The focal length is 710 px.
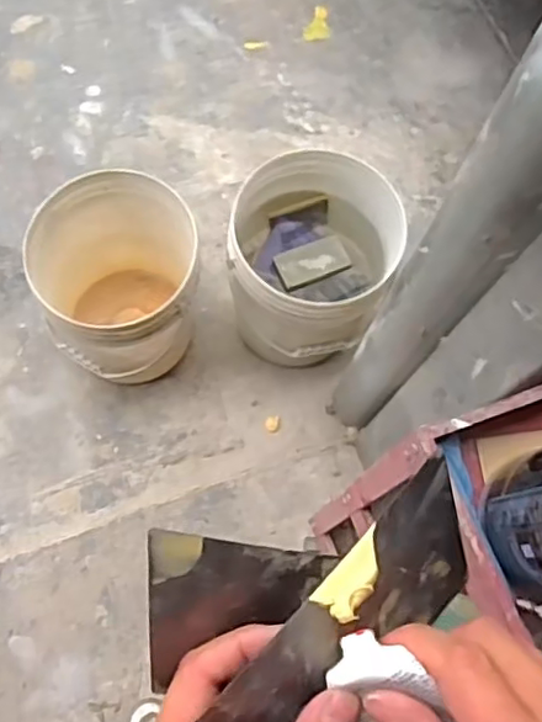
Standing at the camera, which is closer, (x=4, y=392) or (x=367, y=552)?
(x=367, y=552)

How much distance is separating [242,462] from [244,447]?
0.103ft

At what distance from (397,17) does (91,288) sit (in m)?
0.991

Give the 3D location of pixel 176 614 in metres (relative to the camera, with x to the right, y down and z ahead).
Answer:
(-0.038, 0.101, 0.277)

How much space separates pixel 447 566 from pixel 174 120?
1528 mm

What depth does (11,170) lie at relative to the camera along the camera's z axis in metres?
1.594

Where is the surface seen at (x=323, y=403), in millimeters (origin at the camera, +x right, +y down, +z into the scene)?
(104, 90, 1494)

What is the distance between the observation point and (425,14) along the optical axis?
1784 millimetres

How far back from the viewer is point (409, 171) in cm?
167.8

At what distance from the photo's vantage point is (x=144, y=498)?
1.422m

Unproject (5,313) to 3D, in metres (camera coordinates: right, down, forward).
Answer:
(-0.581, -0.103, 1.505)

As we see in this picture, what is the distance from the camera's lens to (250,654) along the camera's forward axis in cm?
27.3

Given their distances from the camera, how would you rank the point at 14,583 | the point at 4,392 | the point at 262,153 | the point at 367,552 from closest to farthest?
1. the point at 367,552
2. the point at 14,583
3. the point at 4,392
4. the point at 262,153

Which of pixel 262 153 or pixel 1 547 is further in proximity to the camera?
pixel 262 153

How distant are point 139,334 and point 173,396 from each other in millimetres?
314

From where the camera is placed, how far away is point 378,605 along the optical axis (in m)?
0.299

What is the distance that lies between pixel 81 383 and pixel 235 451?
13.88 inches

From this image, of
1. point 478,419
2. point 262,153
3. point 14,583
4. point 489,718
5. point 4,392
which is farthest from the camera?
point 262,153

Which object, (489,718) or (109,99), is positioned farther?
(109,99)

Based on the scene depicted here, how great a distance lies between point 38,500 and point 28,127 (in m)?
0.866

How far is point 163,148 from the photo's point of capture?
1.644 metres

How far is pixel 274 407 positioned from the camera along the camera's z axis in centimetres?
149.5

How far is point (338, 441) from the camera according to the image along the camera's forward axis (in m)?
1.441
